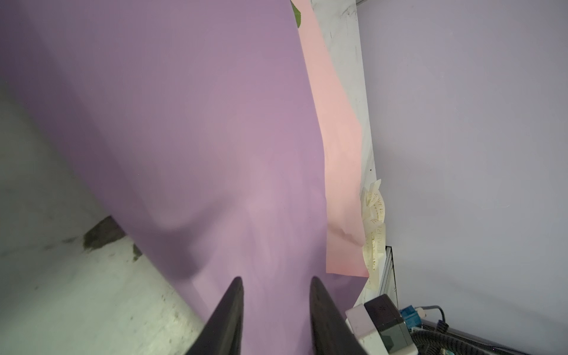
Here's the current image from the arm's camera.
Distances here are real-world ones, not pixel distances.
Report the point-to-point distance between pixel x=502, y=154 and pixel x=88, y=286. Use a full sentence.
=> The actual distance between pixel x=502, y=154 and pixel x=88, y=286 is close to 737 mm.
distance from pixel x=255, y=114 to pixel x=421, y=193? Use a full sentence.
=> Measured point to point, pixel x=255, y=114 and pixel x=421, y=193 are 630 mm apart.
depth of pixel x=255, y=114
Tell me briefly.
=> The distance between the lens and pixel x=255, y=114 is 149 mm.
